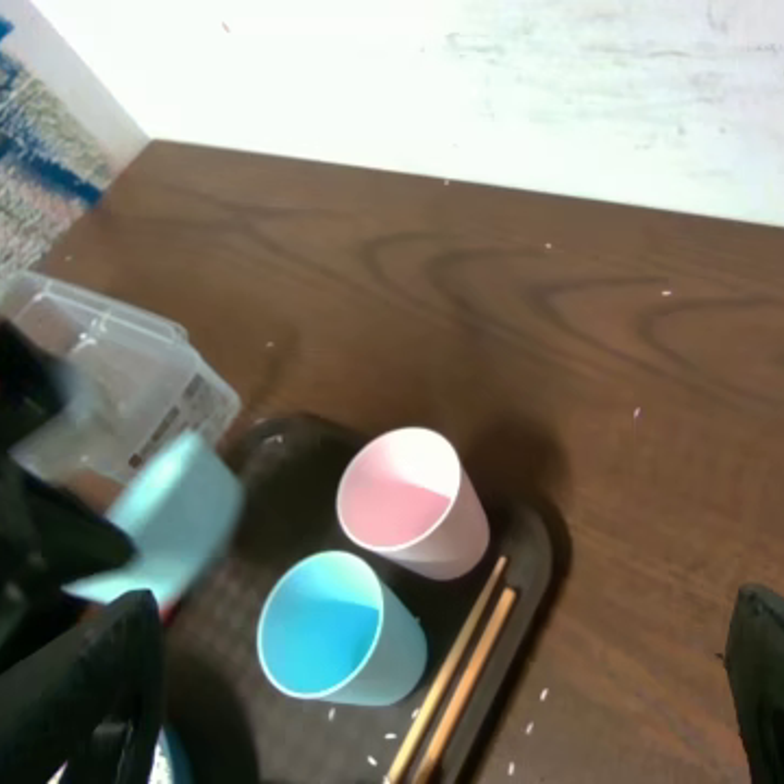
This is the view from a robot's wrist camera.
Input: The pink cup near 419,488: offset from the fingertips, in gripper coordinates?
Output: 22 mm left, then 164 mm down, then 296 mm forward.
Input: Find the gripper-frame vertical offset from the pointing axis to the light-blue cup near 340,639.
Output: 239 mm down.
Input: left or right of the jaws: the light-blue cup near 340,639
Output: Left.
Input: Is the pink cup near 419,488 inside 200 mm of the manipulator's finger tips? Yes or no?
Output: No.
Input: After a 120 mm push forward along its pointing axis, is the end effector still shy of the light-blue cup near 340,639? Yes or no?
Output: Yes.
